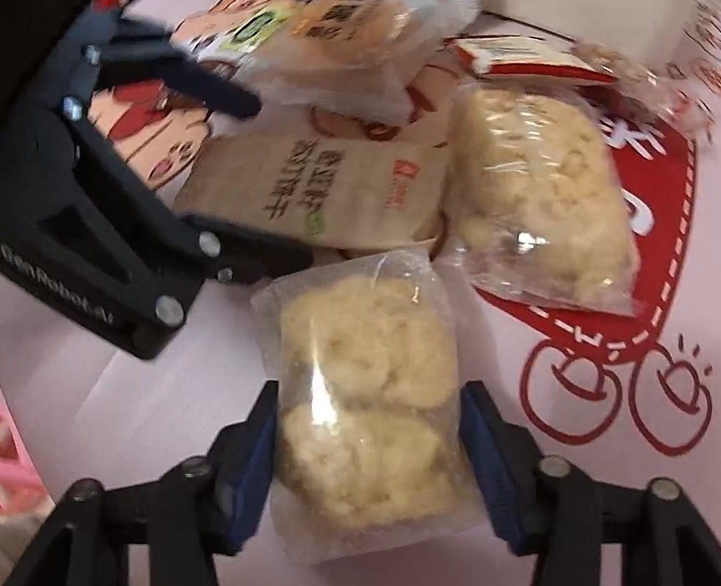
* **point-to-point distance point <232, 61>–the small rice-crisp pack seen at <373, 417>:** 22 centimeters
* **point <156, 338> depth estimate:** 9 centimeters
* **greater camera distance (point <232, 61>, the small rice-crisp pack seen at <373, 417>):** point <232, 61>
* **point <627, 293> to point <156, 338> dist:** 14 centimeters
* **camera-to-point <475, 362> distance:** 13 centimeters
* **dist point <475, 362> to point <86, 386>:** 17 centimeters
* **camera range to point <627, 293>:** 11 centimeters
